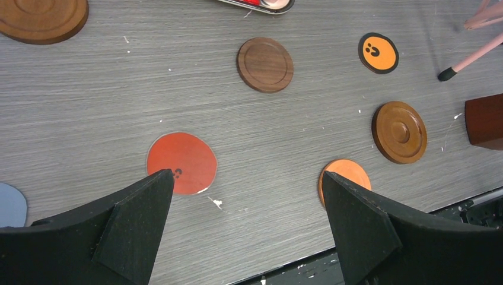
L/R offset to the brown wooden coaster at (264, 59) from the tips?
Options: right: 2.4 cm | left: 2.4 cm
Answer:
right: 2.4 cm
Lateral offset, tool tip to the dark brown coaster at (398, 129)?
Options: left: 25.7 cm | right: 25.7 cm
Answer:
right: 25.7 cm
In the direction the fingers point, how far is the dark brown coaster at (398, 129) ahead of the jaws?
Options: 21.7 cm | 33.5 cm
Answer:
21.7 cm
Advance the TCP 20 cm along its approach direction: would it remain short of the brown wooden coaster at (264, 59)?
Options: Yes | No
Answer:
Yes
If the hand keeps moving straight where it points, how far until the fingertips are level with the blue-grey coaster at (13, 200)?
Options: 2.6 cm | 7.4 cm | 1.5 cm | 4.3 cm
Answer:
4.3 cm
Sideways move to line up with the orange disc at (180, 154), please.
Options: left: 8.6 cm | right: 8.6 cm
Answer:
left: 8.6 cm
